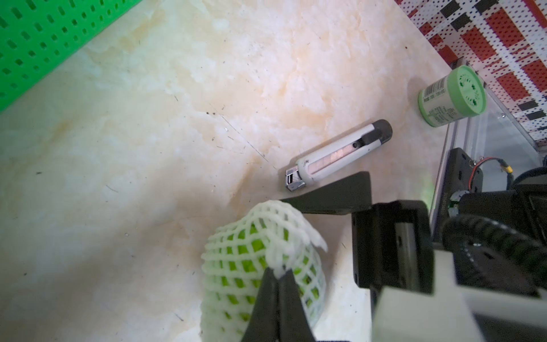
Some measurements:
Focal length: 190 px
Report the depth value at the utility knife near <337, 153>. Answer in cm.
approx. 20.7 cm

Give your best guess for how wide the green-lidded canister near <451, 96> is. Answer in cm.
approx. 5.8 cm

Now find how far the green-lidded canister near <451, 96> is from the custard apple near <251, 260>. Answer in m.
approx. 0.324 m

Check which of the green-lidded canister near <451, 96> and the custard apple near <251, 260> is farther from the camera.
the green-lidded canister

